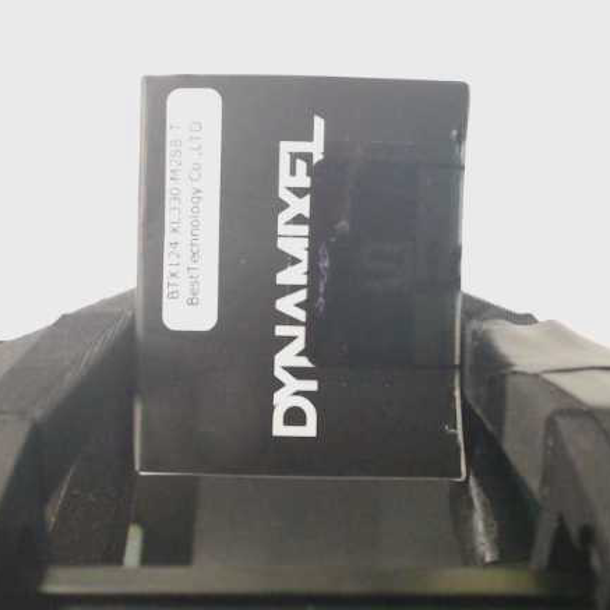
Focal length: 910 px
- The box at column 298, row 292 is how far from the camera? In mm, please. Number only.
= 140
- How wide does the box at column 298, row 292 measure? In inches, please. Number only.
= 2.0
